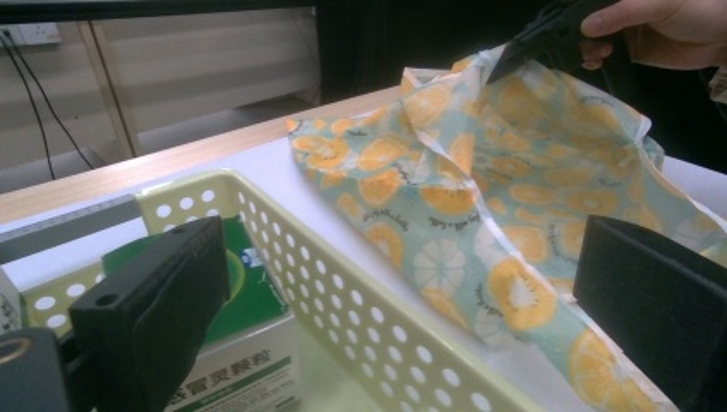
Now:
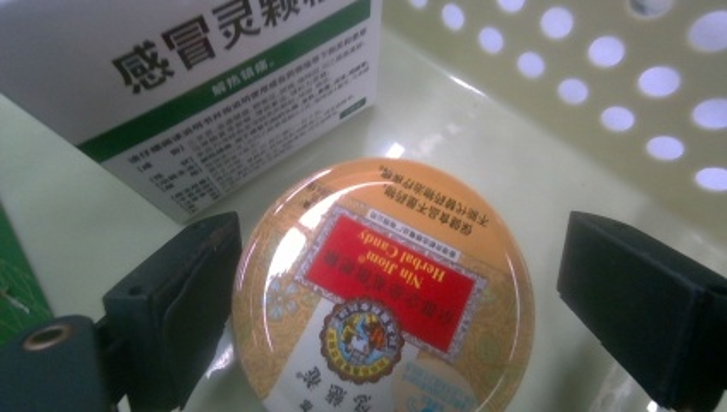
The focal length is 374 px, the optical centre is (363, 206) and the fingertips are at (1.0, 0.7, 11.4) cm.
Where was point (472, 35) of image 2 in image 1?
[359, 364]
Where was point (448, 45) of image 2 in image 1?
[350, 364]
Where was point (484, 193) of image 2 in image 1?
out of view
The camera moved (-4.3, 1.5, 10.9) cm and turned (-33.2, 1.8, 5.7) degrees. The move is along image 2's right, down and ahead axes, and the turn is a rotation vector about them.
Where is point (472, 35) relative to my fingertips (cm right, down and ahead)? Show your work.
Match in image 1: (359, 364)
Lens distortion: small
Without the rotation = (359, 364) rotated by (33.2, -1.8, -5.7) degrees = (352, 139)
Shift in x = 352 − 472 = -120 px
Pixels from centre = 352 − 363 = -11 px
Depth = (focal length × move right − pixels from centre × move ahead) ÷ shift = (374 × (-4.3) − (-11) × 10.9) ÷ (-120) = (-1608.2 − (-119.9)) ÷ (-120) = -1488.3 ÷ (-120) = 12.4 cm
Right of the camera = (x − centre x) × depth ÷ focal length = (472 − 363) × 12.4 ÷ 374 = 3.6 cm
Down from the camera = (y − centre y) × depth ÷ focal length = (35 − 206) × 12.4 ÷ 374 = -5.7 cm
Offset = (right, down, depth) − fingertips = (3.6, -5.7, 12.4) − (1.0, 0.7, 11.4) = (2.6, -6.4, 1.0) cm
Between the fingers? no
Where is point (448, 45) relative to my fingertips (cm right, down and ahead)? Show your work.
Match in image 1: (350, 364)
Lens distortion: small
Without the rotation = (350, 364) rotated by (33.2, -1.8, -5.7) degrees = (343, 139)
Shift in x = 343 − 448 = -105 px
Pixels from centre = 343 − 363 = -20 px
Depth = (focal length × move right − pixels from centre × move ahead) ÷ shift = (374 × (-4.3) − (-20) × 10.9) ÷ (-105) = (-1608.2 − (-218)) ÷ (-105) = -1390.2 ÷ (-105) = 13.2 cm
Right of the camera = (x − centre x) × depth ÷ focal length = (448 − 363) × 13.2 ÷ 374 = 3.0 cm
Down from the camera = (y − centre y) × depth ÷ focal length = (45 − 206) × 13.2 ÷ 374 = -5.7 cm
Offset = (right, down, depth) − fingertips = (3.0, -5.7, 13.2) − (1.0, 0.7, 11.4) = (2.0, -6.4, 1.8) cm
Between the fingers? no
